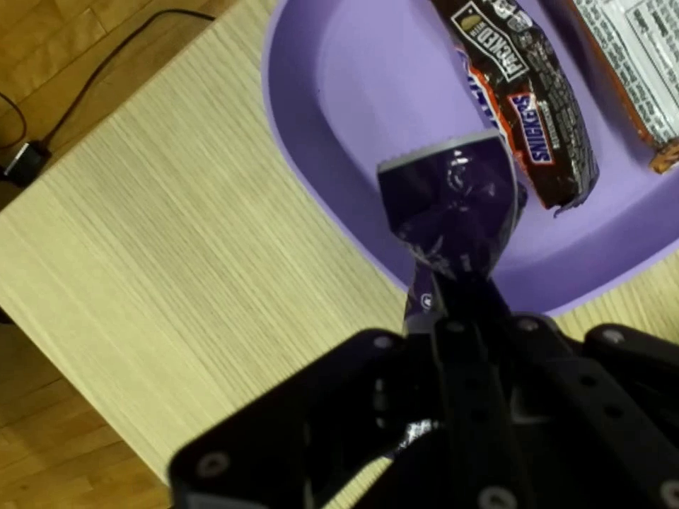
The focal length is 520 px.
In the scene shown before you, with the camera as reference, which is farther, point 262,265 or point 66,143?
point 66,143

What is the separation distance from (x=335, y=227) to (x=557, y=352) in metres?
0.173

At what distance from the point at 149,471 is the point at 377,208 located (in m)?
1.495

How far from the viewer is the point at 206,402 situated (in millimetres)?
341

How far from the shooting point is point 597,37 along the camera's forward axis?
0.187 metres

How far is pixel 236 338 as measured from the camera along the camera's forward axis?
316 millimetres

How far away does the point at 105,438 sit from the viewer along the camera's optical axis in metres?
1.479

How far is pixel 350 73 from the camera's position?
23.8 cm

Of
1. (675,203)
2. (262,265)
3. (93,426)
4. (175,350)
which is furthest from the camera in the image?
(93,426)

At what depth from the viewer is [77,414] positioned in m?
1.466

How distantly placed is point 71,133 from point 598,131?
1.167 meters

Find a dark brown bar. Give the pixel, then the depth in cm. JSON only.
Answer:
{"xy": [537, 100], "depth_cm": 20.0}

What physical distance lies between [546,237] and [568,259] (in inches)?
0.58

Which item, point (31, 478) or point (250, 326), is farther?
point (31, 478)

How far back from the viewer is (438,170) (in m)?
0.137

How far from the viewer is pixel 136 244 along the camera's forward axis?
0.306 metres

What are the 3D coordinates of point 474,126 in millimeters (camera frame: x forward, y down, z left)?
(234, -59, -62)

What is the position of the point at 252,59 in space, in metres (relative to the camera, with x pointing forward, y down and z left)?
(0.248, -0.093, 0.041)
